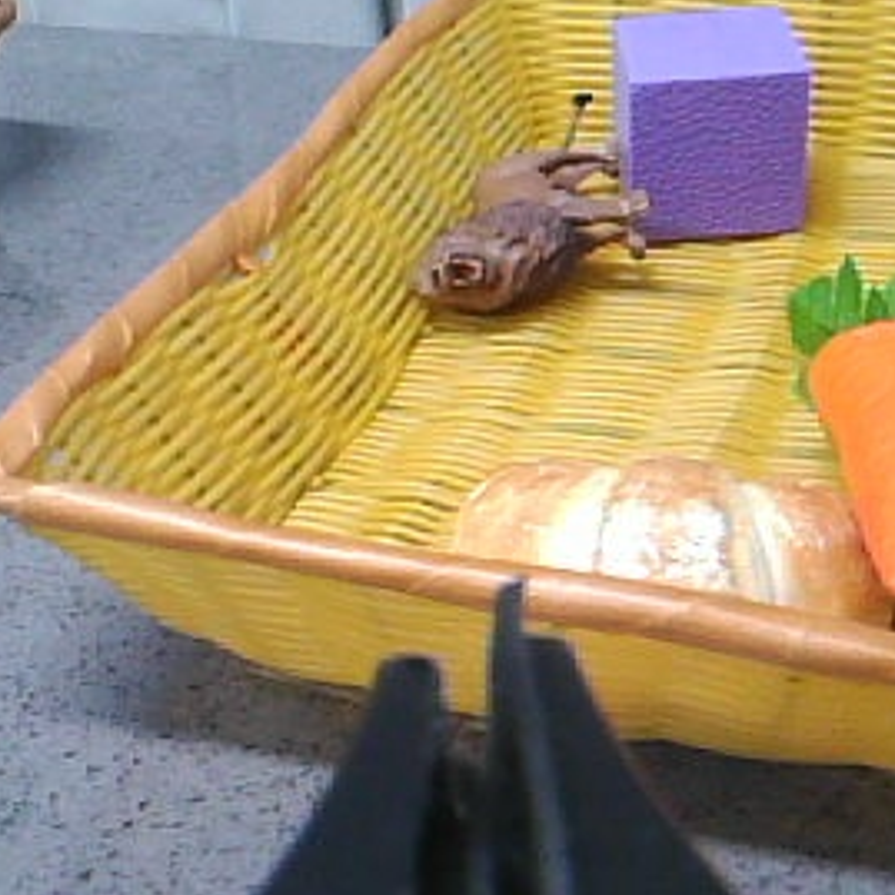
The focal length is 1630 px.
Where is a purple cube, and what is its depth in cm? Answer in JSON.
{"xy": [713, 84], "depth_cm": 53.6}
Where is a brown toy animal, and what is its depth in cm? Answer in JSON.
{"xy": [537, 224], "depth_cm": 52.3}
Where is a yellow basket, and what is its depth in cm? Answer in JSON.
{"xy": [264, 440], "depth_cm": 44.2}
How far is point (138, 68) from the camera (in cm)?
80.5
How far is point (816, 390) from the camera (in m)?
0.426
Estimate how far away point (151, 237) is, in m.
0.621
